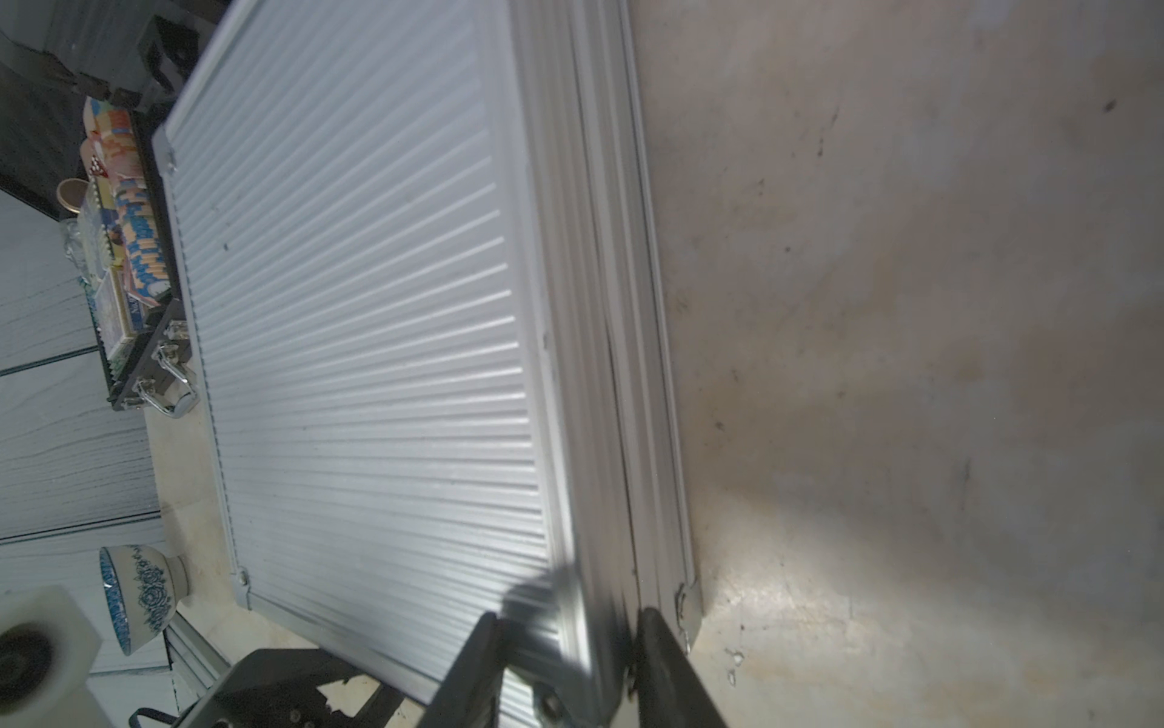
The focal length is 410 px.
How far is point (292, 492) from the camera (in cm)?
14.1
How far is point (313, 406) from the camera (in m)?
0.126
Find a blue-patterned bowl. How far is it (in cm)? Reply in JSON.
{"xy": [141, 599], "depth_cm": 43.8}
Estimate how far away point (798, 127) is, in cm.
10.0
